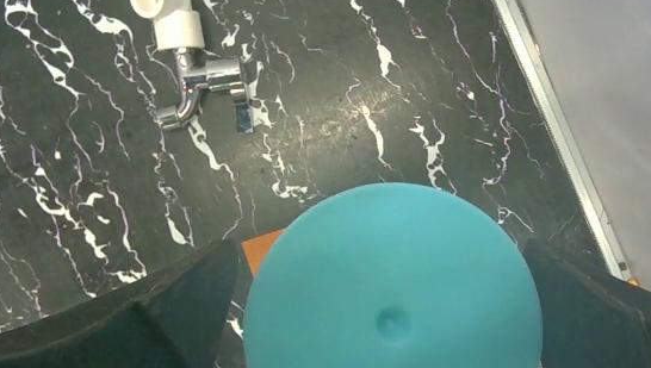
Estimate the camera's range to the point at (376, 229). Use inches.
4.7
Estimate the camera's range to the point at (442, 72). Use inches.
18.1
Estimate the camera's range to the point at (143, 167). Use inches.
18.7
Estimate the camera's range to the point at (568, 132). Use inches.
18.1
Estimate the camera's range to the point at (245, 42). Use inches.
18.3
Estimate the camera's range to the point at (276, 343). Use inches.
4.7
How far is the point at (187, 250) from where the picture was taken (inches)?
18.9
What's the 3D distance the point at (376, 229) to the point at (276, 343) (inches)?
1.3
